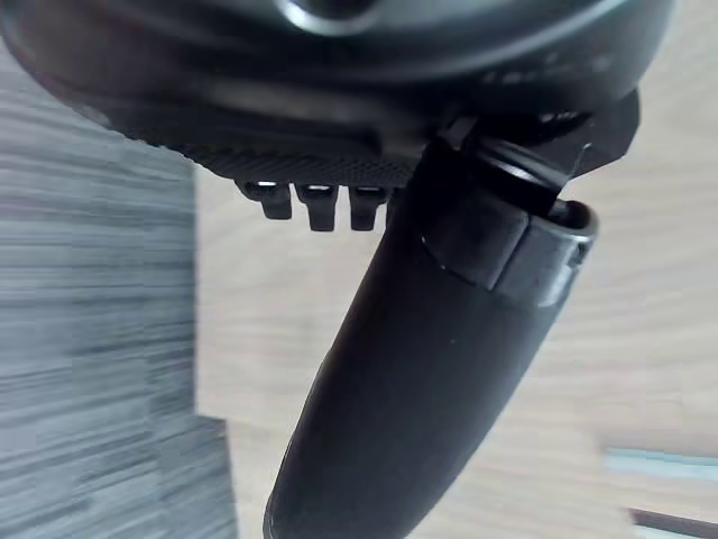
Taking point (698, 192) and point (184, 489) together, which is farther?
point (184, 489)

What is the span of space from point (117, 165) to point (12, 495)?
513mm

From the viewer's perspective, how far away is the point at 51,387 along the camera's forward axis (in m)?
0.478

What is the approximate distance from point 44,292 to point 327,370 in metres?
0.633

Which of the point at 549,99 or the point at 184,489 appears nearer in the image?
the point at 549,99

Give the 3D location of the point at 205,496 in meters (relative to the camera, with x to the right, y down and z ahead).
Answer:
(-0.298, 0.377, 0.608)

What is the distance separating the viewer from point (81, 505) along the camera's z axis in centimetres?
47.9

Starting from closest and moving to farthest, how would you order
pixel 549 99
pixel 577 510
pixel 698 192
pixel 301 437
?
pixel 549 99 → pixel 301 437 → pixel 698 192 → pixel 577 510

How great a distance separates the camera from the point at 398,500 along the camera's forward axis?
2.49 inches

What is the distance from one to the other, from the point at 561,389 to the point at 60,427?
647 millimetres

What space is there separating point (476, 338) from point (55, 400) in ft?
2.141

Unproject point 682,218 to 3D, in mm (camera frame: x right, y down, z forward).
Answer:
(238, -52, 254)

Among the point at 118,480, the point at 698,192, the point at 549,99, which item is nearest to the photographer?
the point at 549,99

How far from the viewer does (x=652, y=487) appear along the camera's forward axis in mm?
261

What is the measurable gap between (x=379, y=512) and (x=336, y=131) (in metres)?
0.069

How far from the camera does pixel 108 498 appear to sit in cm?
50.4

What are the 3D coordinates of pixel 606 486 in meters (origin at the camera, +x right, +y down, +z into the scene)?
(0.197, 0.167, 0.279)

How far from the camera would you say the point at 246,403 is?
1.791ft

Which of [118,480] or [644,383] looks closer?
[644,383]

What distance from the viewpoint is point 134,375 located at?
1.826 feet

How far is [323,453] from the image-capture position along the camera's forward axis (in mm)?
64

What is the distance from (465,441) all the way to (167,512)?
2.310ft

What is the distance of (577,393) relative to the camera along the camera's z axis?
291mm
